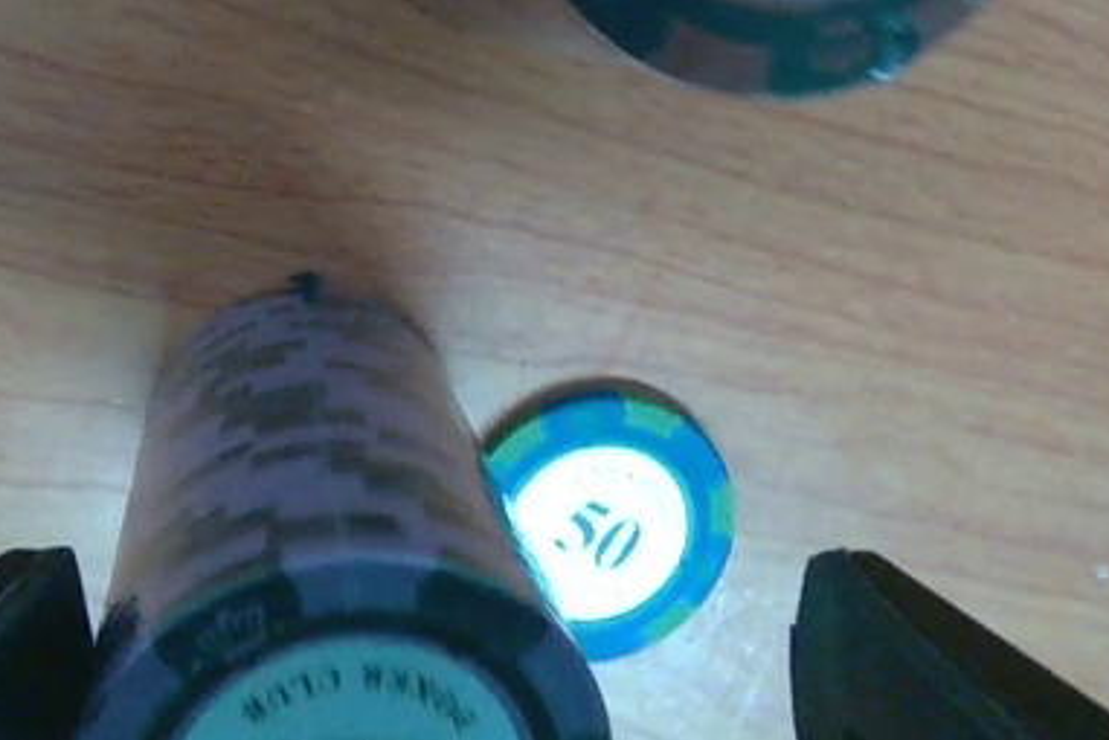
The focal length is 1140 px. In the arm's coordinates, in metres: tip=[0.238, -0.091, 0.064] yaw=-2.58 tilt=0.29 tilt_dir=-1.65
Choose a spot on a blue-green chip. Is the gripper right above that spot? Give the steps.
Blue-green chip: at (611, 483)
Where the gripper would land: (445, 620)
Gap right in the picture ≈ 0.032 m
Gap up in the picture ≈ -0.013 m (measured in the arm's xy plane; from this camera angle, the point appears above the landing spot)
Picture right, in the arm's axes = (cos(yaw), sin(yaw)) = (cos(-2.58), sin(-2.58)) = (-0.846, -0.533)
Picture up, in the arm's axes = (-sin(yaw), cos(yaw)) = (0.533, -0.846)
Move = gap right × picture right + gap up × picture up = 0.032 × (-0.846, -0.533) + (-0.013) × (0.533, -0.846) = (-0.034, -0.006) m
Goal = tip + move = (0.238, -0.091) + (-0.034, -0.006) = (0.204, -0.097) m
Length of the move = √((-0.034)² + (-0.006)²) = 0.035 m
Lined up (within 0.02 m)? 0.035 ≥ 0.02, so no
